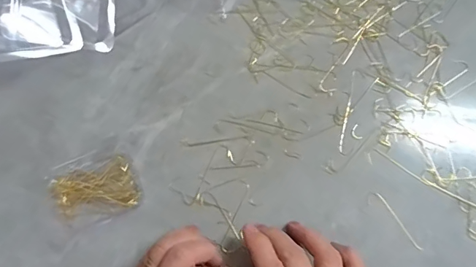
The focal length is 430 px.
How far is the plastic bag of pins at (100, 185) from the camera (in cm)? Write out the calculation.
Opposite edges: (55, 207), (138, 177)
True size ≈ 7.8 cm
Size in pixels = √((138 - 55)² + (207 - 177)²) = 88 px
Depth = focal length × true size / size in pixels = 430 × 7.8 / 88 = 38.1 cm
